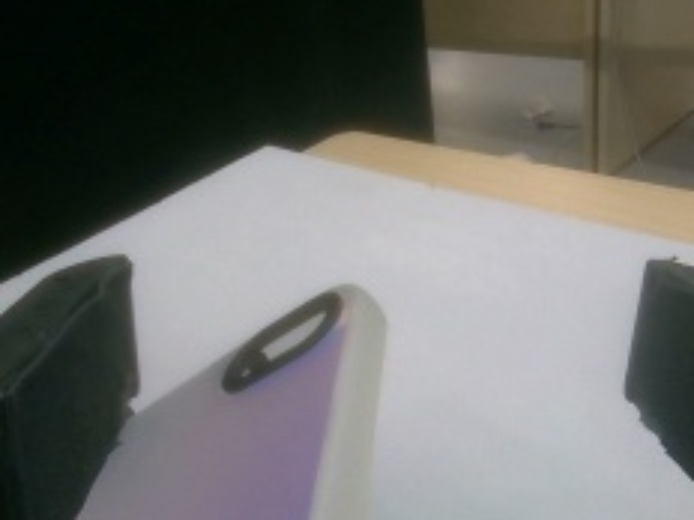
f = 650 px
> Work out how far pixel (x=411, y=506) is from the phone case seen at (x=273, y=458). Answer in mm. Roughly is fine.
167mm.
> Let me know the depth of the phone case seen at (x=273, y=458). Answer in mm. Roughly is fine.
102mm.
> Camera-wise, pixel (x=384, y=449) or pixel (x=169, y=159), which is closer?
Pixel (x=384, y=449).
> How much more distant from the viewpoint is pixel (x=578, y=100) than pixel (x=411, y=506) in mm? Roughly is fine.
1994mm.
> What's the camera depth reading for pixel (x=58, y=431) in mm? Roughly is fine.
73mm.
